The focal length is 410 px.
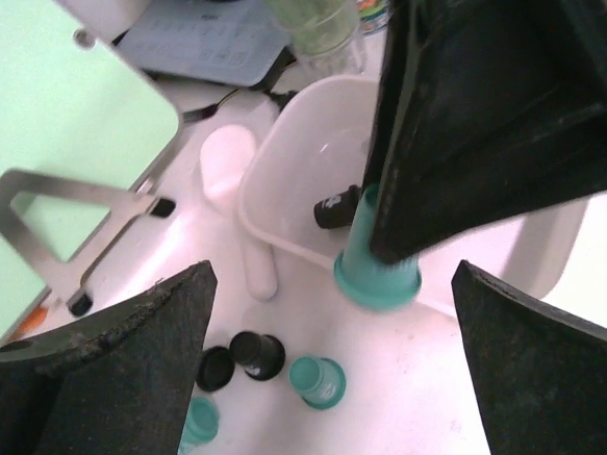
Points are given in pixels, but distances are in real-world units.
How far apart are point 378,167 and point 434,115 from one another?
4.9 cm

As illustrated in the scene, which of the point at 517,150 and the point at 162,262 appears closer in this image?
the point at 517,150

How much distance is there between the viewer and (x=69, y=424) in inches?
2.80

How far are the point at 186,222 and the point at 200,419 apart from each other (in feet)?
0.659

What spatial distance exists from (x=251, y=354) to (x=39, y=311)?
0.882 feet

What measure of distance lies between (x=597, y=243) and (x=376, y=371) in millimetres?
178

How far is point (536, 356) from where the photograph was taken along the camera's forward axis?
8.6 cm

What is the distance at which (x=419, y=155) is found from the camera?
113mm

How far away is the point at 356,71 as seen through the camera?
16.82 inches

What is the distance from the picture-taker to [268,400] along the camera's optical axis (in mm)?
315

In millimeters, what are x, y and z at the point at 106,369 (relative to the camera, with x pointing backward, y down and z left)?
(-81, 28, 39)

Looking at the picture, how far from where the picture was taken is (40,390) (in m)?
0.063

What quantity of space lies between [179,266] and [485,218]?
342 millimetres

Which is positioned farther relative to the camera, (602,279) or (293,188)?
(293,188)

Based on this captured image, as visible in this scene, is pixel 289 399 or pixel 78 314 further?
pixel 78 314

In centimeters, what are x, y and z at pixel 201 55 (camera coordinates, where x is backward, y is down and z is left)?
(-47.3, -20.0, 11.8)

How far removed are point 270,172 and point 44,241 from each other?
223mm

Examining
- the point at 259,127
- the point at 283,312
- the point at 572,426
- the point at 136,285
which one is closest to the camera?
the point at 572,426

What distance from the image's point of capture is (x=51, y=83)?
37.5 cm

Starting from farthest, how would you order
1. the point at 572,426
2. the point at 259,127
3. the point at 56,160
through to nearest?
the point at 259,127, the point at 56,160, the point at 572,426

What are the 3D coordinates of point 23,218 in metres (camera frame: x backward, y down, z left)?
(-0.370, -0.009, 0.253)

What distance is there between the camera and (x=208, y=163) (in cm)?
39.9

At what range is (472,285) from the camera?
0.123m
